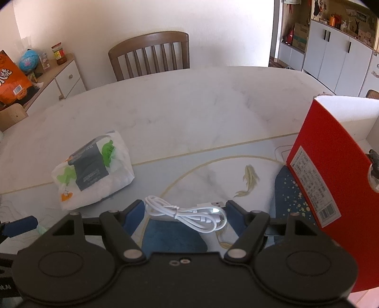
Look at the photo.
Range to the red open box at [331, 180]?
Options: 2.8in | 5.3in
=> 5.3in
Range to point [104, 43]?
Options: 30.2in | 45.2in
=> 30.2in
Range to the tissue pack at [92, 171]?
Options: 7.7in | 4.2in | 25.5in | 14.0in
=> 7.7in
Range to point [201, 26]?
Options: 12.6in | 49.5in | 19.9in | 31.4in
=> 31.4in
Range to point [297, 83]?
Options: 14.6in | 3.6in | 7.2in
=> 14.6in
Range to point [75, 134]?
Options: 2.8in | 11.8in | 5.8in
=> 11.8in
